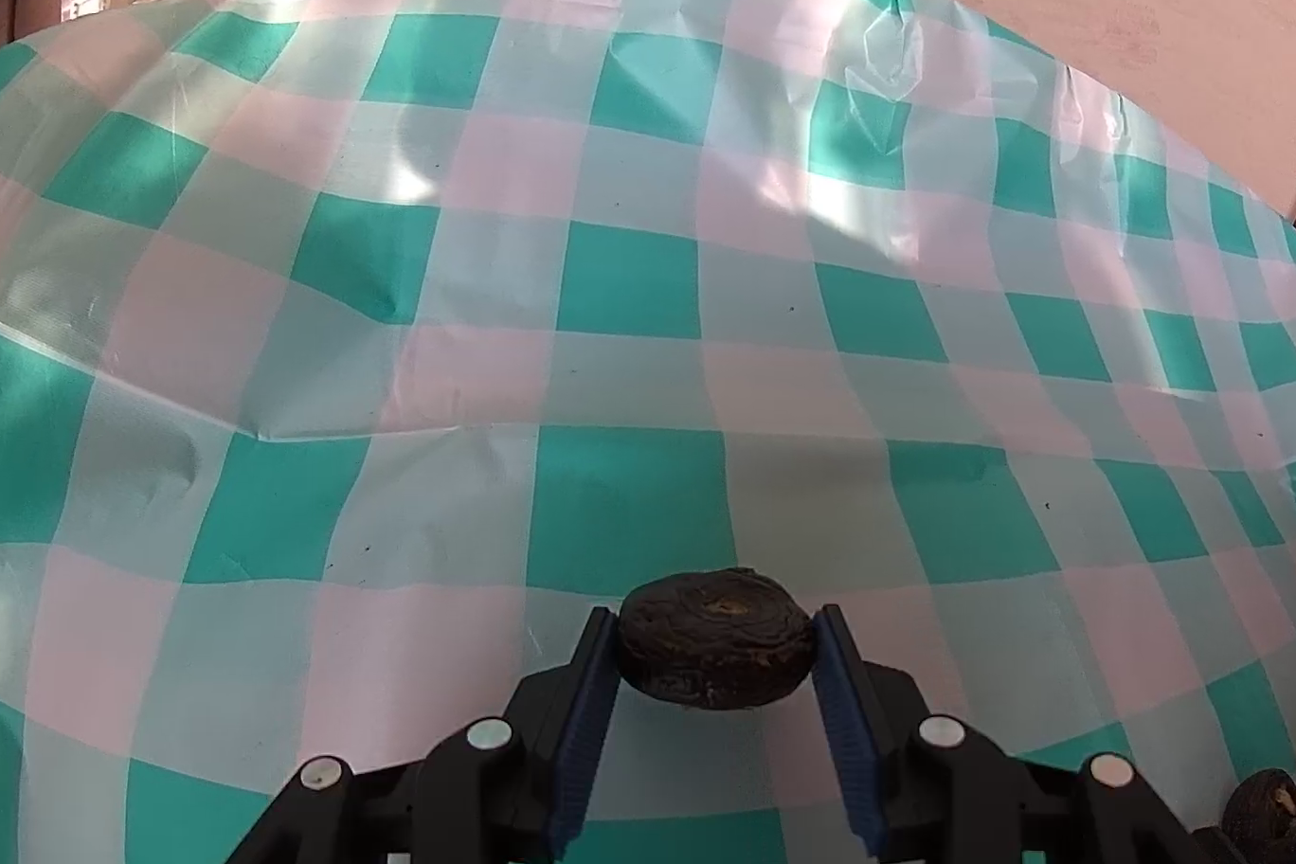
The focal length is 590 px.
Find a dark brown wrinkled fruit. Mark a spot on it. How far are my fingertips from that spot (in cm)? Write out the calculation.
Where the fingertips would meet: pixel (718, 632), depth ≈ 13.1 cm
Dark brown wrinkled fruit: pixel (702, 637), depth ≈ 10.9 cm
Forward = object depth - fingertip depth = 10.9 - 13.1 = -2.2 cm
Right of the fingertips ≈ -0.3 cm
Down from the fingertips ≈ -0.5 cm
Straight-line distance = √(forward² + right² + down²) = √((-2.2)² + (-0.3)² + (-0.5)²) = 2.3 cm
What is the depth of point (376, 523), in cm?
14.5
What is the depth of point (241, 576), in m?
0.12
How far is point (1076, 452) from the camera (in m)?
0.22
